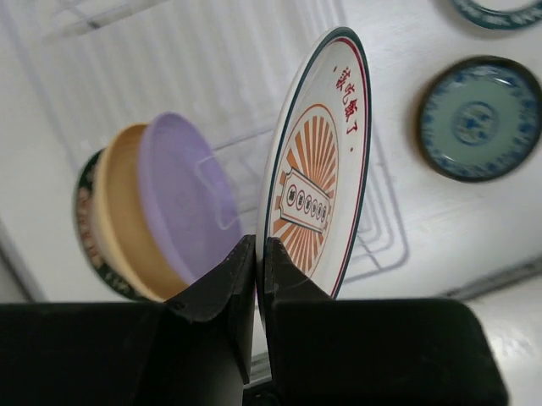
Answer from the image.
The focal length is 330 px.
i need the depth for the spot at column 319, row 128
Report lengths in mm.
Maybe 188 millimetres.

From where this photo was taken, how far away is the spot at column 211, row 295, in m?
Its depth is about 0.082 metres.

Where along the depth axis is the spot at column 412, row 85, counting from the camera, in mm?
Somewhere near 419 millimetres.

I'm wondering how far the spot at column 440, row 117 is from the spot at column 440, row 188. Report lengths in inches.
roughly 3.7 inches

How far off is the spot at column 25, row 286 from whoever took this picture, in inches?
The spot at column 25, row 286 sits about 21.2 inches away.

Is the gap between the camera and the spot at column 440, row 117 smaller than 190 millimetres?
no

